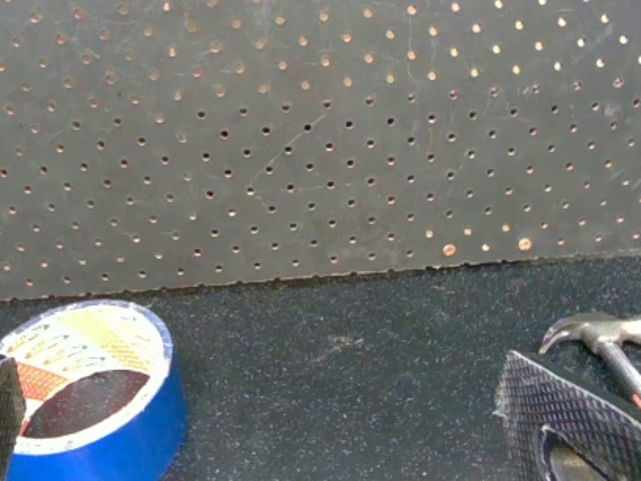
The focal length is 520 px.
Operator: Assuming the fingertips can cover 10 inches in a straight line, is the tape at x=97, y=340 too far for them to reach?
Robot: no
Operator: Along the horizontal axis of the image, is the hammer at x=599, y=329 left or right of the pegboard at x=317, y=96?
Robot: right
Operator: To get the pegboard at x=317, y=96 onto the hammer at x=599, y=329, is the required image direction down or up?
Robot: down
